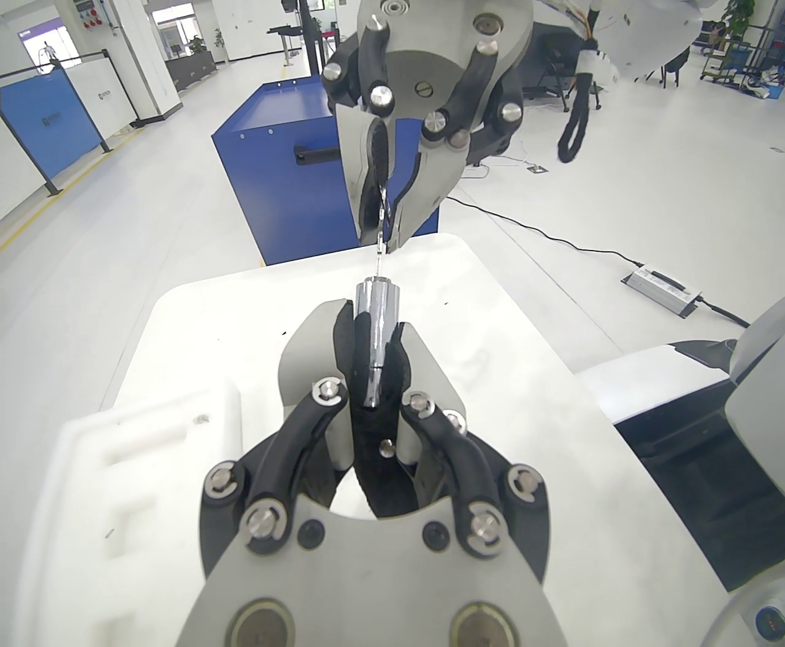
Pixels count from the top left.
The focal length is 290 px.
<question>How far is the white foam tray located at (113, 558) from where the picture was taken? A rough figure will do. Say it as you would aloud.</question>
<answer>Nine inches</answer>
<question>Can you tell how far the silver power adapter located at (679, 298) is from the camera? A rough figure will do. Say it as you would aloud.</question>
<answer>Forty-four inches</answer>
